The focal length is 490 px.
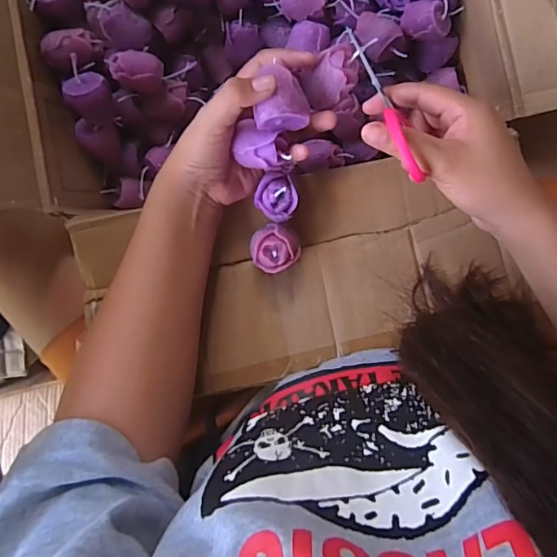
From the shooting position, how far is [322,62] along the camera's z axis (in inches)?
12.69

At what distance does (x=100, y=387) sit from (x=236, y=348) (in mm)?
107

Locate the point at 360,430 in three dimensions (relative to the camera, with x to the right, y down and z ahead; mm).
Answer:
(47, 83, 298)

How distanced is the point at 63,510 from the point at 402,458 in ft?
0.596

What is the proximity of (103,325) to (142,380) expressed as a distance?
45mm

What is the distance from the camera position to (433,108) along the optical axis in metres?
0.309

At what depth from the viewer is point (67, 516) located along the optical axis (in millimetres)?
290

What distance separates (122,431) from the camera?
0.330 metres

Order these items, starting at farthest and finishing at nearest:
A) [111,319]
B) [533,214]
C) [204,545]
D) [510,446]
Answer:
[111,319] → [533,214] → [204,545] → [510,446]

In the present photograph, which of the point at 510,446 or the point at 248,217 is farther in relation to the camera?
the point at 248,217

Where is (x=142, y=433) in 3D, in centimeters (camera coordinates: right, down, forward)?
(-8.4, 9.3, 33.6)

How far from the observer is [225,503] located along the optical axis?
0.257 meters

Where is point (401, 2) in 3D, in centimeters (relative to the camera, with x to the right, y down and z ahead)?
(11.2, -25.0, 40.5)

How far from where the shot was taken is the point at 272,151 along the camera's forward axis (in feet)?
1.089

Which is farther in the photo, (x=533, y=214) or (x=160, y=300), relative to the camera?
(x=160, y=300)

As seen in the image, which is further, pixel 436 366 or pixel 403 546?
pixel 436 366

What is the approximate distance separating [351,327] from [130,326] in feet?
0.537

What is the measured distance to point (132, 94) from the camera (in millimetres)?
441

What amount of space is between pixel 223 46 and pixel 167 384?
1.012 ft

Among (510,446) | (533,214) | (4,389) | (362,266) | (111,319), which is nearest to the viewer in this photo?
(510,446)

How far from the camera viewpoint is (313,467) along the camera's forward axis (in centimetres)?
27.7

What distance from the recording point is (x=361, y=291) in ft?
1.285

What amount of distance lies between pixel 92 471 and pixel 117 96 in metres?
0.311
